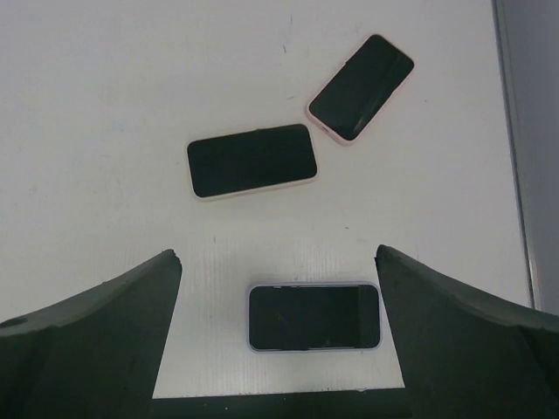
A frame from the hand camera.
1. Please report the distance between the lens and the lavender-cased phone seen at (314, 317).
376 millimeters
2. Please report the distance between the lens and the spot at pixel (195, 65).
418 millimeters
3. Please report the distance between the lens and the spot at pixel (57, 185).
382 millimeters
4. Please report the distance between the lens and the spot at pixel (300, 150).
406 millimeters
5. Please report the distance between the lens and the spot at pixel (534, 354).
57 millimeters
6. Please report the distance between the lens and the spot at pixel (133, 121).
401 millimeters
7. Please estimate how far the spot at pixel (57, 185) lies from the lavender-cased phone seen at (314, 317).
326 millimeters
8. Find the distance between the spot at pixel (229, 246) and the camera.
389 millimeters
